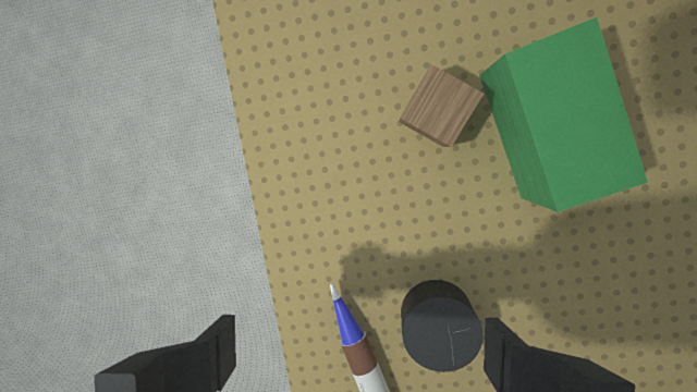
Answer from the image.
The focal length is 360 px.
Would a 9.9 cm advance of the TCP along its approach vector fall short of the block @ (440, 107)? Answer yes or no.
no
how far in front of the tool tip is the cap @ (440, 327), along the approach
Around 4.7 cm to go.
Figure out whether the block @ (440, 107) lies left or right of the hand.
For the block @ (440, 107), it's right.
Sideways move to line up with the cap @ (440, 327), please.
Approximately 4.5 cm right.
